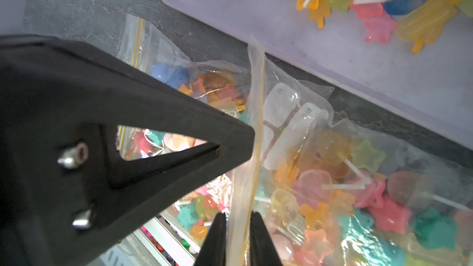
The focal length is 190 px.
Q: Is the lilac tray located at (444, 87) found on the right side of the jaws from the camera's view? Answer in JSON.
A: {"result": true}
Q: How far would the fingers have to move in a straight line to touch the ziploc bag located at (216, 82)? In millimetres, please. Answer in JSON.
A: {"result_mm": 116}
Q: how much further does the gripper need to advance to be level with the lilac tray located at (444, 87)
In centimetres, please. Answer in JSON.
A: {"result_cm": 5.6}
